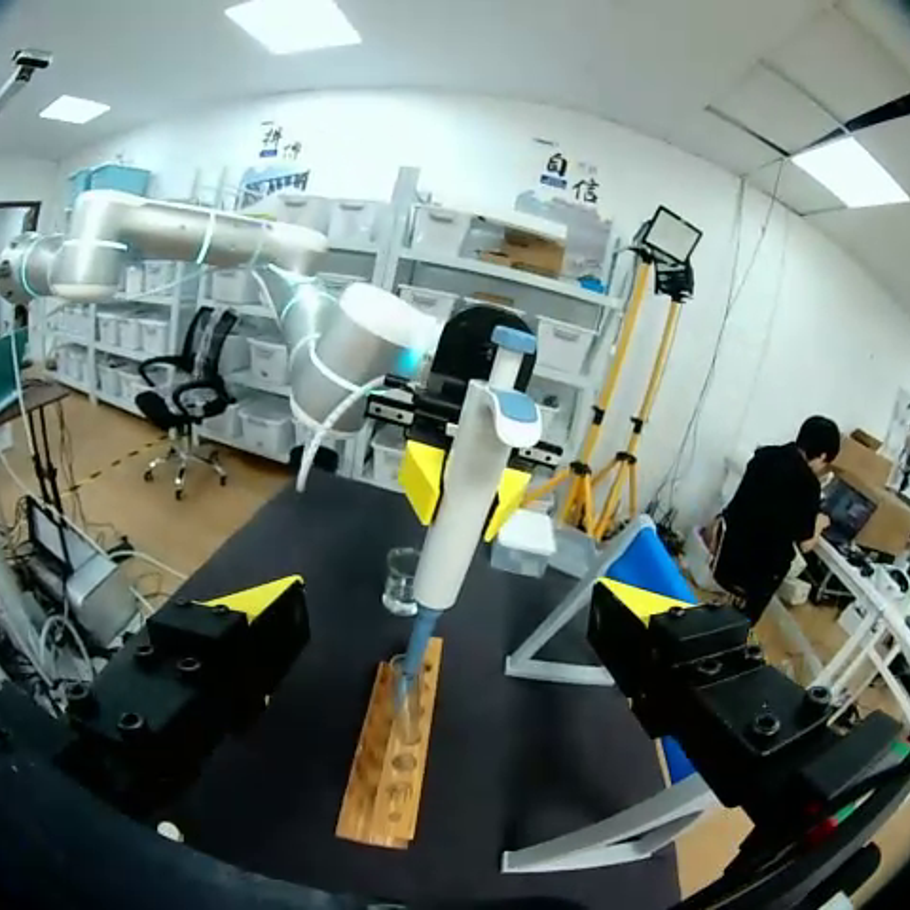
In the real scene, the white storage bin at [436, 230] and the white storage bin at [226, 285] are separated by 1222 mm, point to point.
